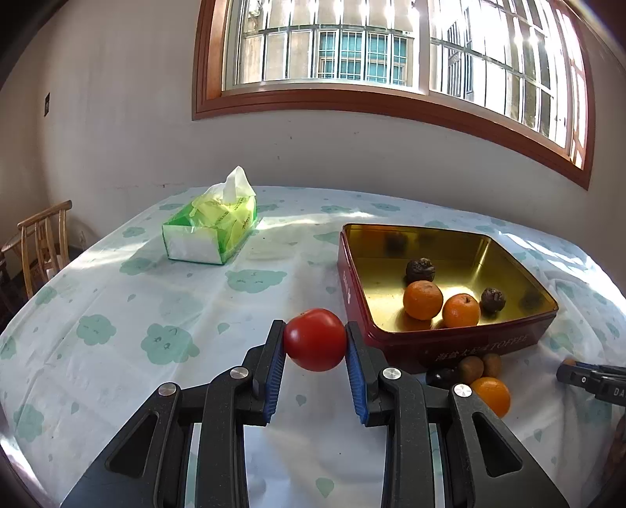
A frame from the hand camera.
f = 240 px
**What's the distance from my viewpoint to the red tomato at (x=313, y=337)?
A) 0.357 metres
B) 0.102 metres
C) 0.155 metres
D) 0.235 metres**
B

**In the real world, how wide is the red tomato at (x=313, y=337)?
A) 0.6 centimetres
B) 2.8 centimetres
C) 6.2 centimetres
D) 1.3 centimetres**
B

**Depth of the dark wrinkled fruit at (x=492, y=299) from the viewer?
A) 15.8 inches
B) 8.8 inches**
B

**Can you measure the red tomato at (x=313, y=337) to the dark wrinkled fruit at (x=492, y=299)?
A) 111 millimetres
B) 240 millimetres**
B

